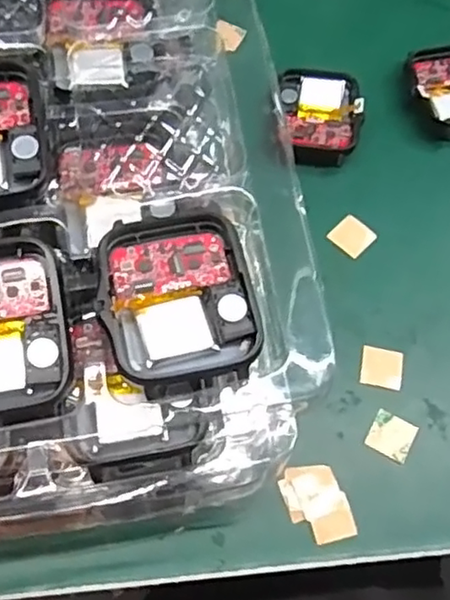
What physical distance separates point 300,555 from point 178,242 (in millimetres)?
121

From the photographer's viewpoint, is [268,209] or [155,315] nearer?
[155,315]

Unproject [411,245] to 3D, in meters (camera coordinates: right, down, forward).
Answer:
(0.077, -0.023, 0.270)

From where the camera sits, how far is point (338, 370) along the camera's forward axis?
0.247m

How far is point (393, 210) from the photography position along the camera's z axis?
27.7 centimetres

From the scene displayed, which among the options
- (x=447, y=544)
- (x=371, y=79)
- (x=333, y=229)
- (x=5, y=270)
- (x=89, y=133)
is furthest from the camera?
(x=371, y=79)

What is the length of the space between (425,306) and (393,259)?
0.023 m

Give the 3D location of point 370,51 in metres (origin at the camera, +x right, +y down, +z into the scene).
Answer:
(0.068, -0.116, 0.303)

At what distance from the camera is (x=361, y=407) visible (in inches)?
9.55

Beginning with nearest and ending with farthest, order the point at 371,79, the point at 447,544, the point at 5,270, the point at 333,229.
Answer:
the point at 5,270, the point at 447,544, the point at 333,229, the point at 371,79

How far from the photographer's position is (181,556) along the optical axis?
0.720 feet

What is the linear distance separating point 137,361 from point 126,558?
0.097 meters

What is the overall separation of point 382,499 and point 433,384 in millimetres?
49

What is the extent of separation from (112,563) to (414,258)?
0.167 m

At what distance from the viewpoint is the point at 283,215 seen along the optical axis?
270mm

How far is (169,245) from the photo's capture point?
0.548ft

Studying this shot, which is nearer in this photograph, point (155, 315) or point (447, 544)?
point (155, 315)

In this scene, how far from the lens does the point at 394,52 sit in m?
0.300

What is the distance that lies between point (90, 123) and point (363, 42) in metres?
0.174

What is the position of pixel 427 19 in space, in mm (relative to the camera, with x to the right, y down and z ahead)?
(96, -134, 311)

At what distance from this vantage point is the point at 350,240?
0.269 m

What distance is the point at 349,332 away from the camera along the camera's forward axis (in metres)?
0.253

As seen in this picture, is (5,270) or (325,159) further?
(325,159)
